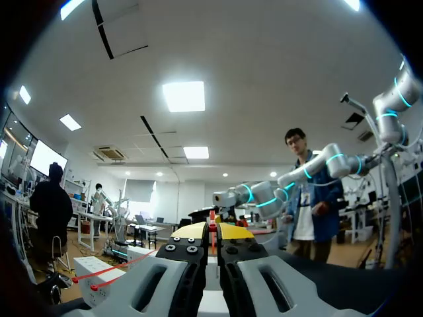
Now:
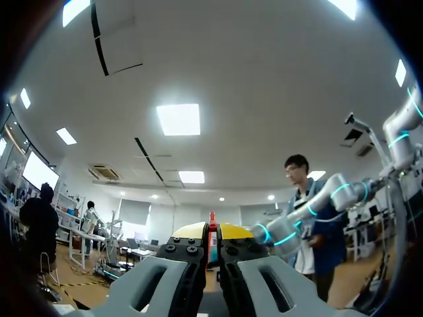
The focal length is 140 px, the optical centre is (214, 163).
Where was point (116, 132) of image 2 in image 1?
[122, 112]
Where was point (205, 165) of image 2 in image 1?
[209, 140]
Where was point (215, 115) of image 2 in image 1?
[219, 92]
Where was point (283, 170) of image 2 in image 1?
[284, 145]
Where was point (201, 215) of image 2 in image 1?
[205, 191]
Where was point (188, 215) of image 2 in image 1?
[192, 191]
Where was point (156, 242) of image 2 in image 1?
[162, 219]
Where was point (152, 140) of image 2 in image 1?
[157, 117]
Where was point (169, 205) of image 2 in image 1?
[174, 182]
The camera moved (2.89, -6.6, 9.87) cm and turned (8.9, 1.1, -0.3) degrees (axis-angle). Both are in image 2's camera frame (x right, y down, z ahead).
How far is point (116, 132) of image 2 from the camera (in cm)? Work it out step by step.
Same point in image 1: (122, 112)
Lens distortion: too large to triangulate
Depth: about 199.9 cm
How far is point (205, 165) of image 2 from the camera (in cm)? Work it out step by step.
Same point in image 1: (209, 140)
Lens distortion: small
With the camera's turn undone = (209, 140) rotated by (-8.9, -1.1, 0.3) degrees = (206, 162)
Shift in y = 162 - 165 = -3 px, too small to triangulate
Depth: about 296.0 cm
